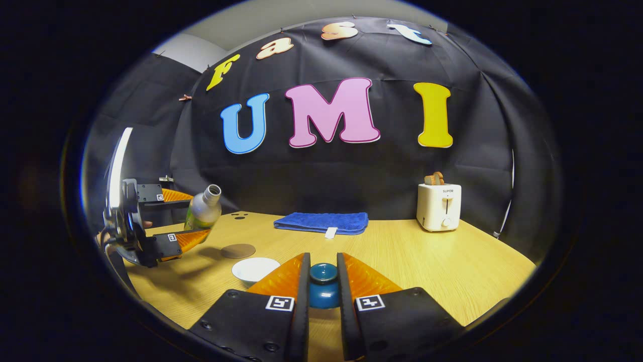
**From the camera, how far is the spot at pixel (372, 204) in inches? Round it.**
25 inches

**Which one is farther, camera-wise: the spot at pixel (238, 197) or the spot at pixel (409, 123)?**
the spot at pixel (238, 197)

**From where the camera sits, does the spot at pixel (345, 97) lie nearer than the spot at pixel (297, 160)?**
yes

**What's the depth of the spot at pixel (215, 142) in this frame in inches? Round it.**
33 inches

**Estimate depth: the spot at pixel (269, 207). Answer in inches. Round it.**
32 inches

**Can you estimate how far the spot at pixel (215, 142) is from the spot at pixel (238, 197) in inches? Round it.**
17 inches

